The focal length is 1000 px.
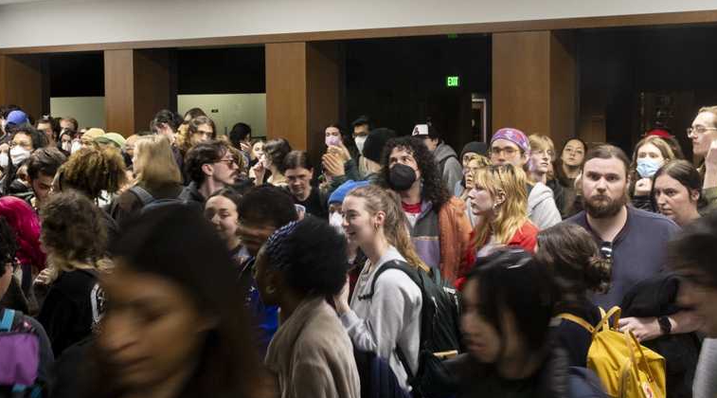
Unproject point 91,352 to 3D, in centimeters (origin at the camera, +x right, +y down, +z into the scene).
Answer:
(-43, 25, 161)

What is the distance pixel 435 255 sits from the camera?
18.1 feet

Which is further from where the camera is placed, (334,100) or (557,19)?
(334,100)

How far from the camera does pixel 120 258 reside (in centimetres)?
151

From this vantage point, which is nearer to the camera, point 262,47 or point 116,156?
point 116,156

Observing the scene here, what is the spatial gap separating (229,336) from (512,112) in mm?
9963

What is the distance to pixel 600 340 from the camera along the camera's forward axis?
316 cm

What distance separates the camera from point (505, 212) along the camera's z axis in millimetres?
5237

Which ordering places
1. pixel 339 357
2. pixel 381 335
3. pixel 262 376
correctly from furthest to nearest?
pixel 381 335, pixel 339 357, pixel 262 376

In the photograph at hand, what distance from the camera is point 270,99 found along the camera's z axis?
13.2 meters

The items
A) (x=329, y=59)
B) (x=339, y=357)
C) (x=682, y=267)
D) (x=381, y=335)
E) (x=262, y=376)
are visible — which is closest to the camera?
(x=262, y=376)

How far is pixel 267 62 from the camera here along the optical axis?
13.1 meters

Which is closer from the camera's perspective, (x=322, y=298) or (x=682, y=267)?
(x=682, y=267)

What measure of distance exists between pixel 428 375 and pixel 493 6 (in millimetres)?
8938

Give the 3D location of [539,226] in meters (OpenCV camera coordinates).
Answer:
(1.10, 0.16, 6.07)

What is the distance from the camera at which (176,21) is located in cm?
1402

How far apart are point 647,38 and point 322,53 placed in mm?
4668

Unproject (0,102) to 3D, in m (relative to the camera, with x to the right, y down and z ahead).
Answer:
(-5.88, -1.58, 16.48)

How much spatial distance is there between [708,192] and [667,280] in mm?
2107

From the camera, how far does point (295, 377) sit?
2.74 metres

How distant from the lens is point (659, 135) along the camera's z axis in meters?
7.85

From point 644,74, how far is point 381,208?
11036 mm

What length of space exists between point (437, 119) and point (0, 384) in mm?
13517
